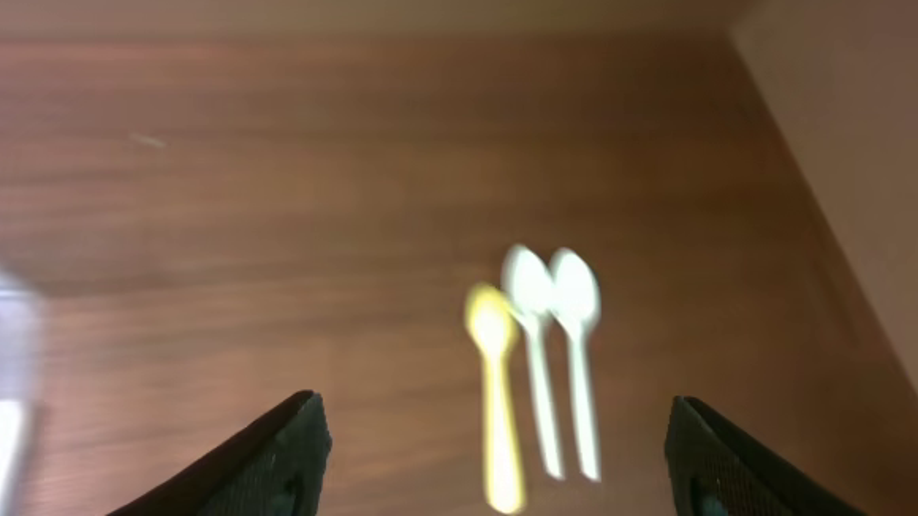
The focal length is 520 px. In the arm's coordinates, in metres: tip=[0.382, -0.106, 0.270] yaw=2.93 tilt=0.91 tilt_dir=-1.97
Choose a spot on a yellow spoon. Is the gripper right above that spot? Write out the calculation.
Yellow spoon: pixel (491, 326)
Spot straight below the gripper: (396, 461)
Error right in the picture ≈ 0.062 m
Error up in the picture ≈ 0.095 m
Picture right, in the arm's axes = (cos(yaw), sin(yaw)) = (cos(2.93), sin(2.93)) = (-0.978, 0.210)
Picture up, in the arm's axes = (-sin(yaw), cos(yaw)) = (-0.210, -0.978)
Move = error right × picture right + error up × picture up = 0.062 × (-0.978, 0.210) + 0.095 × (-0.210, -0.978) = (-0.081, -0.080) m
Target = tip + move = (0.382, -0.106) + (-0.081, -0.080) = (0.301, -0.186) m
Length of the move = √((-0.081)² + (-0.080)²) = 0.114 m
Lined up (within 0.02 m)? 0.114 ≥ 0.02, so no
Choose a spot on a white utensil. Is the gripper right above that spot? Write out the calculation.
White utensil: pixel (575, 288)
Spot straight below the gripper: (396, 461)
Error right in the picture ≈ 0.126 m
Error up in the picture ≈ 0.127 m
Picture right, in the arm's axes = (cos(yaw), sin(yaw)) = (cos(2.93), sin(2.93)) = (-0.978, 0.210)
Picture up, in the arm's axes = (-sin(yaw), cos(yaw)) = (-0.210, -0.978)
Move = error right × picture right + error up × picture up = 0.126 × (-0.978, 0.210) + 0.127 × (-0.210, -0.978) = (-0.150, -0.098) m
Target = tip + move = (0.382, -0.106) + (-0.150, -0.098) = (0.232, -0.204) m
Length of the move = √((-0.150)² + (-0.098)²) = 0.179 m
Lined up (within 0.02 m)? 0.179 ≥ 0.02, so no
